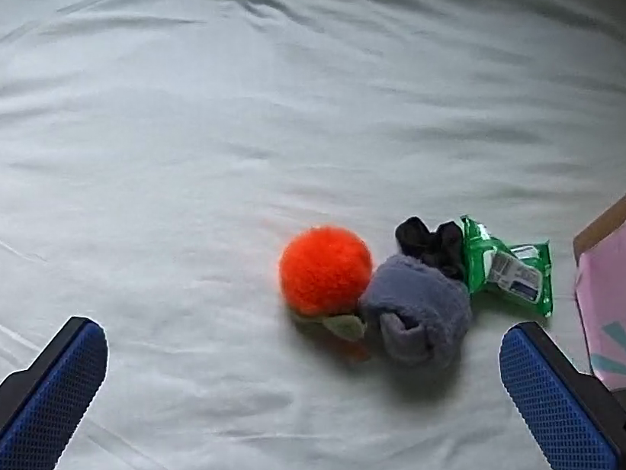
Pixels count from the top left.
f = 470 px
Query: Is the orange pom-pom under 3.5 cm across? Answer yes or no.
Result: No
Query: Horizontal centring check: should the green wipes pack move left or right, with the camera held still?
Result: Left
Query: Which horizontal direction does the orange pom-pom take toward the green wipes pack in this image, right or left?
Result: Right
